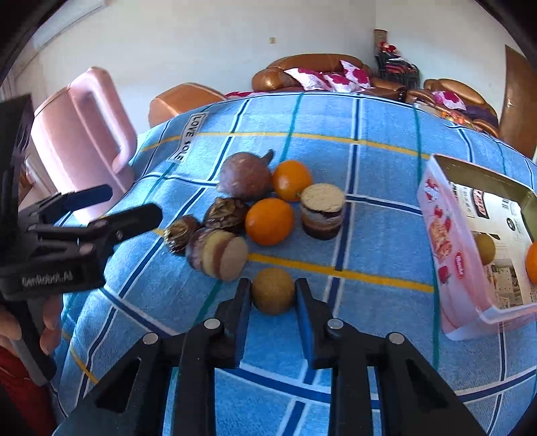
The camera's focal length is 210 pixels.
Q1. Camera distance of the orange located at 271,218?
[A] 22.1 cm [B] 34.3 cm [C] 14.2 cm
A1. C

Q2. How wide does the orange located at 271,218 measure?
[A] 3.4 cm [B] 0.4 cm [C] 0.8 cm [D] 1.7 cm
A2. A

